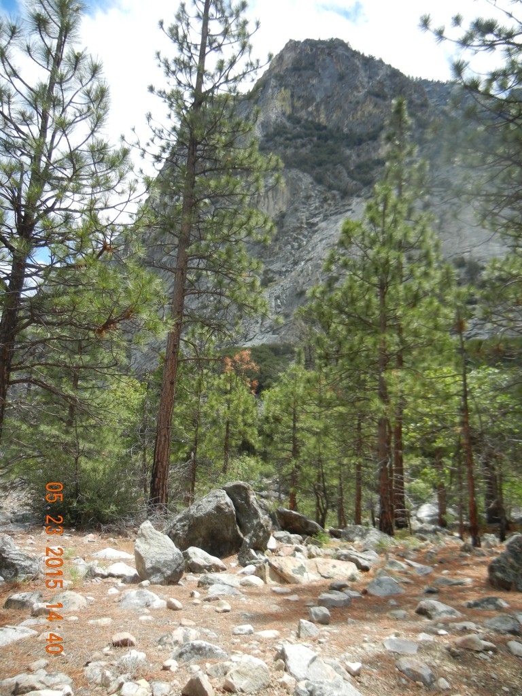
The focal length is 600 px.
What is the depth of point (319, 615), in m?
5.880
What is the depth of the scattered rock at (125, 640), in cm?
499.9
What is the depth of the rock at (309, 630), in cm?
548.2
